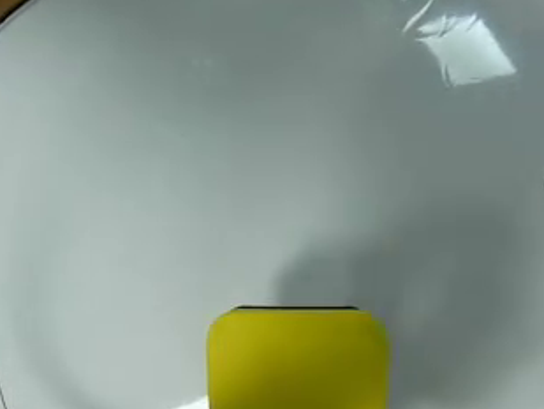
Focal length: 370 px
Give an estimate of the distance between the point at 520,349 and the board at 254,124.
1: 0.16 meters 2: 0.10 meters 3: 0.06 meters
1

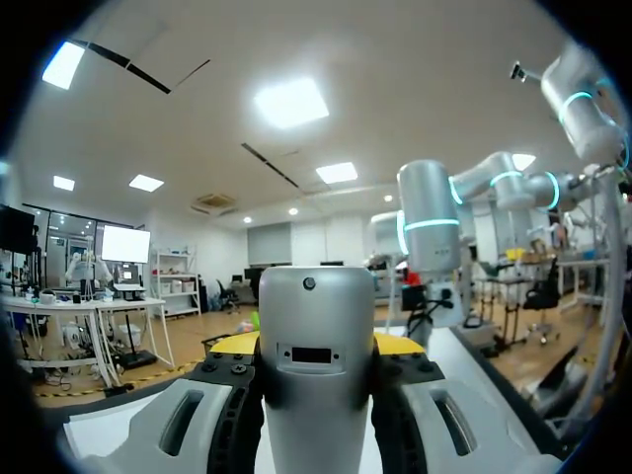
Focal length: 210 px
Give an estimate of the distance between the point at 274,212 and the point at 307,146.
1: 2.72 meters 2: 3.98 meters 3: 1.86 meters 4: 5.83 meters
1

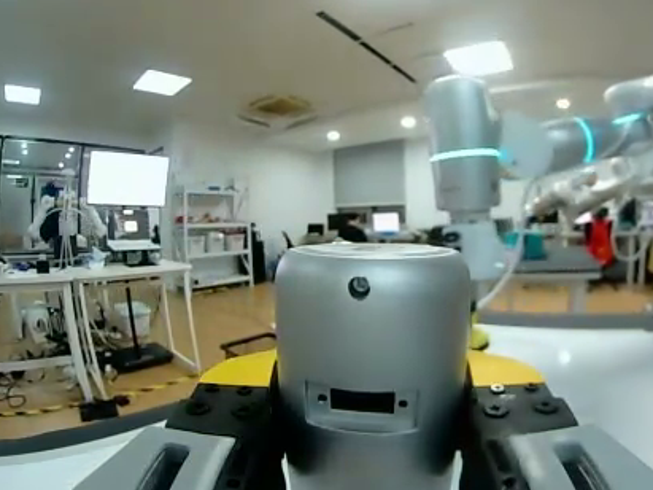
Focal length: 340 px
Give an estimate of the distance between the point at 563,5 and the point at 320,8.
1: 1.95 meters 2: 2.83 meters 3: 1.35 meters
1

